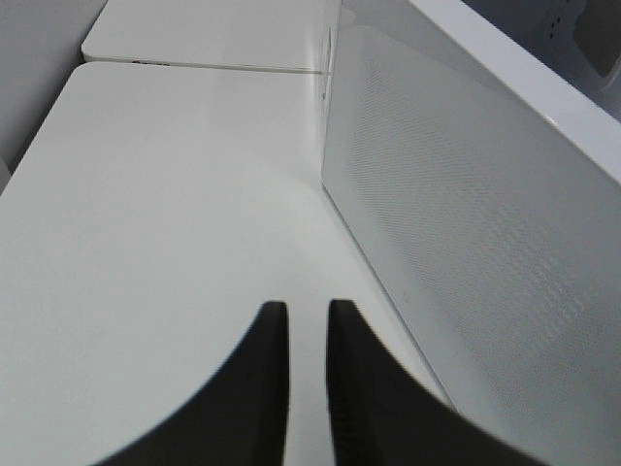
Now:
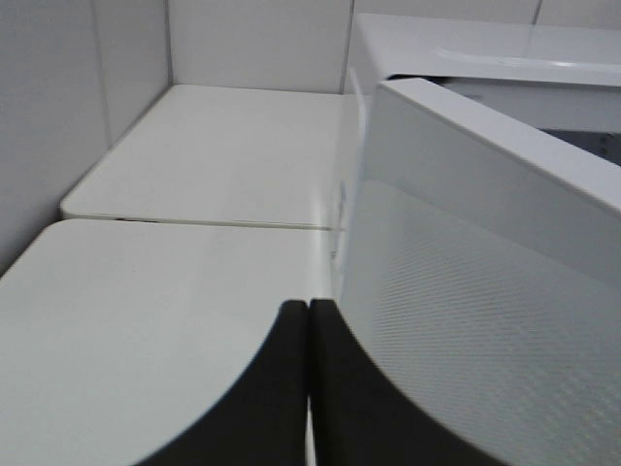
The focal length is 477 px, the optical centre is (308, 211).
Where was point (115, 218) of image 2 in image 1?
[131, 61]
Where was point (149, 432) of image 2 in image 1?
[188, 225]
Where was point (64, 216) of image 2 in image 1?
[86, 59]
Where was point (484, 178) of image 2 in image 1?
[420, 42]
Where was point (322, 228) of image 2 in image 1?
[315, 72]
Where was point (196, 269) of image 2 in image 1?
[208, 108]
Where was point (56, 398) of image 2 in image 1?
[115, 203]
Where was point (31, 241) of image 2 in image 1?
[61, 81]
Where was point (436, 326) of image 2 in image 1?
[387, 148]
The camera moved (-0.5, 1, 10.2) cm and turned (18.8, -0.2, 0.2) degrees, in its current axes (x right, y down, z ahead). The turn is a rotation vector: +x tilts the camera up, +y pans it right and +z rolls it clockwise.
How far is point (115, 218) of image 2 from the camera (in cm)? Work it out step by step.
Match in image 1: (131, 61)
Lens distortion: small
With the camera's turn undone = (131, 61) rotated by (-18.8, 0.2, -0.2) degrees = (141, 223)
Disparity in x = 141 - 115 = 26 px
Pixels from centre = 141 - 308 = -167 px
Depth = (focal length * move right - pixels from centre * move ahead) / disparity = (477 * (-0.5) - (-167) * 10.2) / 26 = (-238.5 - (-1703.4)) / 26 = 1464.9 / 26 = 56.3 cm
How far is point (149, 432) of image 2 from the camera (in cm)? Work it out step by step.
Match in image 1: (188, 225)
Lens distortion: small
With the camera's turn undone = (188, 225) rotated by (-18.8, 0.2, -0.2) degrees = (182, 390)
Disparity in y = 390 - 432 = -42 px
Pixels from centre = 390 - 211 = 179 px
Depth = (focal length * move down - pixels from centre * move ahead) / disparity = (477 * 1 - 179 * 10.2) / (-42) = (477 - 1825.8) / (-42) = -1348.8 / (-42) = 32.1 cm
